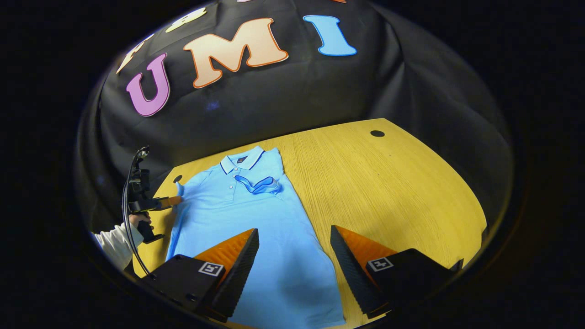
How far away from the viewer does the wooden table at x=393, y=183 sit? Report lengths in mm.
Maybe 283 mm.
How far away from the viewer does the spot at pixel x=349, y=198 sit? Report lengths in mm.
Maybe 283 mm.
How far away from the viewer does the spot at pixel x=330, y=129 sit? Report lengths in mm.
Maybe 550 mm.
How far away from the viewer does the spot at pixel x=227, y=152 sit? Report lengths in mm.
Maybe 567 mm.
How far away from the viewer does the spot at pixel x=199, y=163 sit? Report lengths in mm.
Maybe 546 mm.
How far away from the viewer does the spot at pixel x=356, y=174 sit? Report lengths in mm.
Maybe 333 mm.
